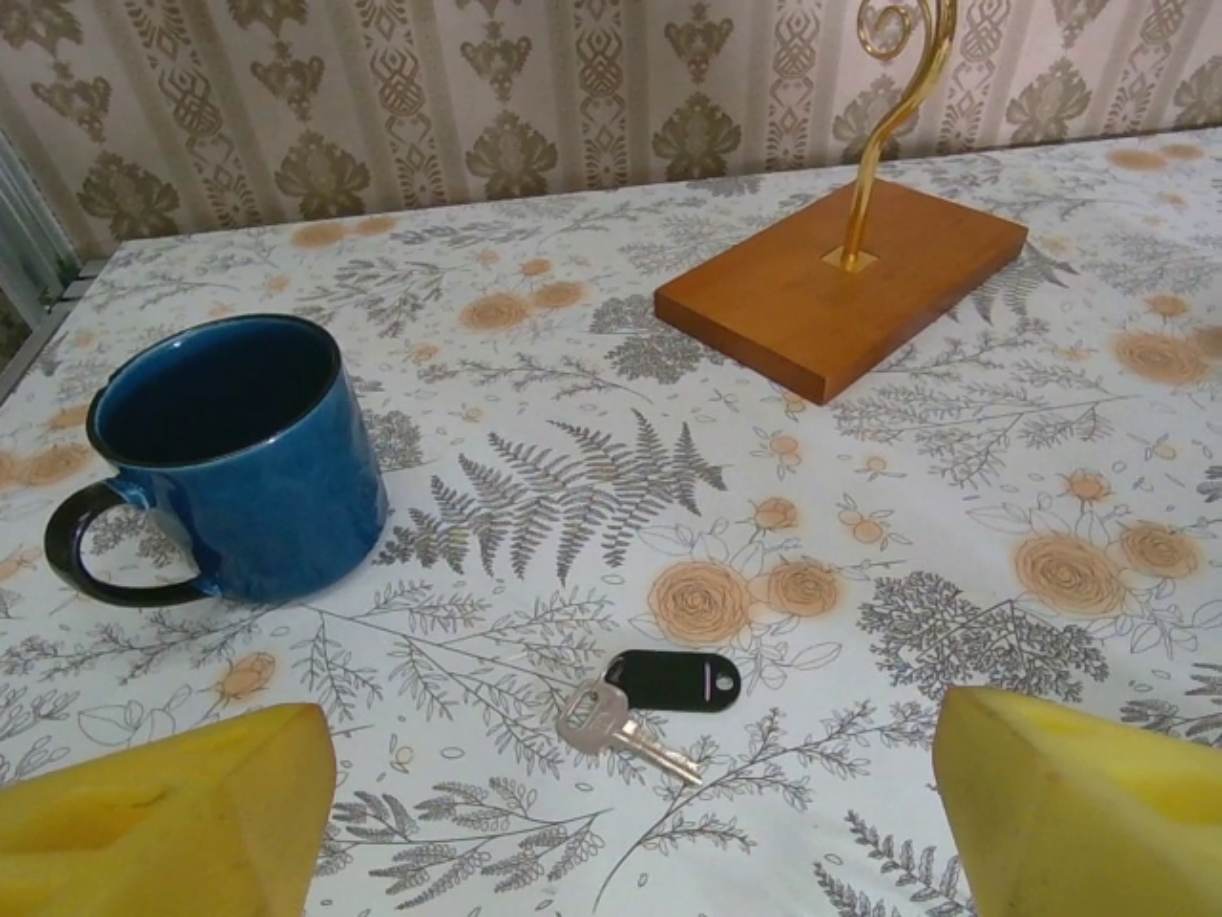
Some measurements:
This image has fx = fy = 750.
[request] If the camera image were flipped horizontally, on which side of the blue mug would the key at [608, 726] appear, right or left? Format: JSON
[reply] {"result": "left"}
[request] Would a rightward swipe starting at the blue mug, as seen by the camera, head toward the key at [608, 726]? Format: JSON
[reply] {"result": "yes"}
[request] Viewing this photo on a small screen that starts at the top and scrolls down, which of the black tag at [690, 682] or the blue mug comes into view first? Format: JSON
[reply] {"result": "the blue mug"}
